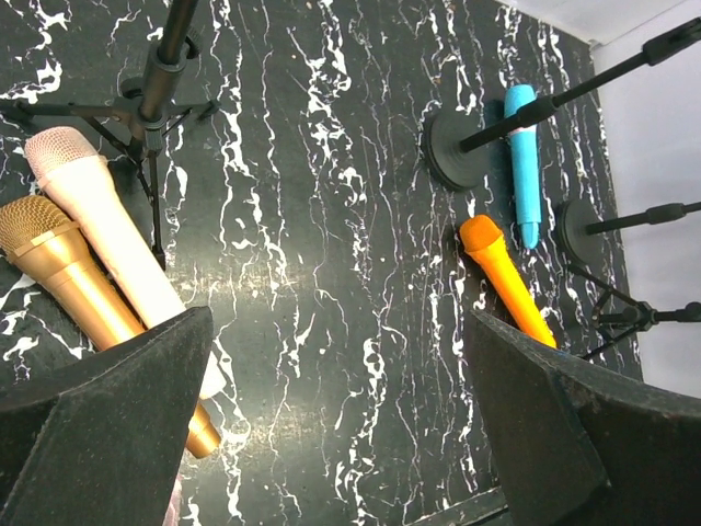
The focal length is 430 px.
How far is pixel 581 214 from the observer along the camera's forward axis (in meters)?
0.684

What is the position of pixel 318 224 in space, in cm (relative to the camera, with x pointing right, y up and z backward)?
(-2.5, 4.4, -45.1)

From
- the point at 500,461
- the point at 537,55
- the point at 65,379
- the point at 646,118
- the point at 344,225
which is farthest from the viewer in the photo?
the point at 646,118

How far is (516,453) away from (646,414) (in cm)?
5.1

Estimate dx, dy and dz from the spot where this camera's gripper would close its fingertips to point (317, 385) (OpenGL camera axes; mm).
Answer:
(-23, -99, -276)

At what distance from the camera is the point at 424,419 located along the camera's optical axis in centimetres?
48.8

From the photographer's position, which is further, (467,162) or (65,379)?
(467,162)

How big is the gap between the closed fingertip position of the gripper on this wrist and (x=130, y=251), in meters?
0.240

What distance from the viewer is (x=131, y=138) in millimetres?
349

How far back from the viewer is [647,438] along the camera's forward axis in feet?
0.200

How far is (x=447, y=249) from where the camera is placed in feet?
1.774

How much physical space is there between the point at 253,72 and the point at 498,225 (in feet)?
1.237

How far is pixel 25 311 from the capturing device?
313 millimetres

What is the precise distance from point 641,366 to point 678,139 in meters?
0.394

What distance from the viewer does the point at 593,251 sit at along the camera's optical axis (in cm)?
68.9

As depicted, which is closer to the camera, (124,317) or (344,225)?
(124,317)

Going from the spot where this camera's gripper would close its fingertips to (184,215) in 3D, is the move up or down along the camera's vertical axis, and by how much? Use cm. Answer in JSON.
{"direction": "up", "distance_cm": 6.4}

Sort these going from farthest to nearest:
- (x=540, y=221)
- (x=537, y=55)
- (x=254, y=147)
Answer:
1. (x=537, y=55)
2. (x=540, y=221)
3. (x=254, y=147)

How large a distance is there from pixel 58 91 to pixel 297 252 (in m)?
0.242

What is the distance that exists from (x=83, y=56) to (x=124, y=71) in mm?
31

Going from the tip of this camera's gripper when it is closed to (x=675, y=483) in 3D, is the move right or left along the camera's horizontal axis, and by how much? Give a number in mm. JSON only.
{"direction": "right", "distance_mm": 48}

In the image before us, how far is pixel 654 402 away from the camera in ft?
0.226

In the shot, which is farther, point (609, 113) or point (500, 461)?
point (609, 113)

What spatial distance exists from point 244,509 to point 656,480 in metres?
0.386

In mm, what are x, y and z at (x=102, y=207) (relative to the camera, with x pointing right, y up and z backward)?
(-178, 44, -316)

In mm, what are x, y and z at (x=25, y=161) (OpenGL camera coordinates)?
(-243, 81, -325)

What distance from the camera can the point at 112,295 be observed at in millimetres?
318
